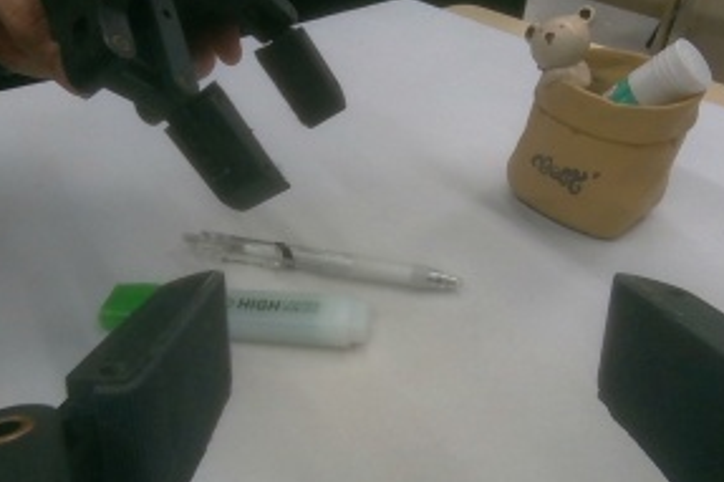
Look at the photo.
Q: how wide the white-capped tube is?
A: About 0.8 inches.
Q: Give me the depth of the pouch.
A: About 10.5 inches.
